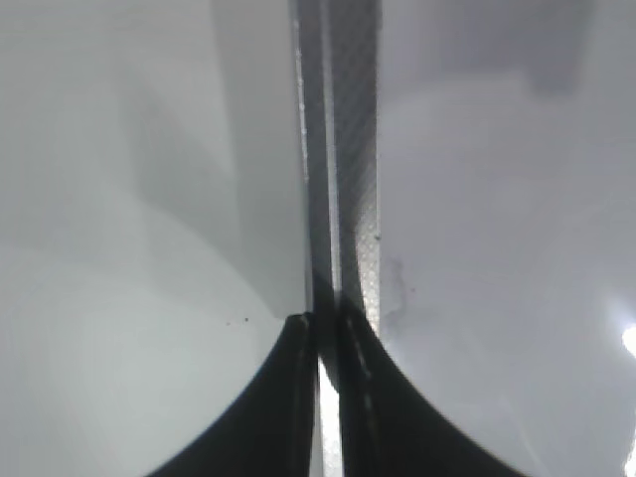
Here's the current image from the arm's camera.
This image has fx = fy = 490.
Operator: If you measured from the camera, would pixel 40,24 or pixel 154,461 be closer?
Robot: Going with pixel 40,24.
Operator: i need the depth for pixel 383,77
(Unit: mm) A rough figure will do.
Robot: Roughly 107 millimetres.
Operator: What's the range from the camera to pixel 57,367 in mm? A rough figure will do.
Robot: The camera is 131 millimetres from pixel 57,367.
Operator: At what distance from the camera does pixel 96,100 appear in mm? A rough figure will do.
Robot: The depth is 106 millimetres.
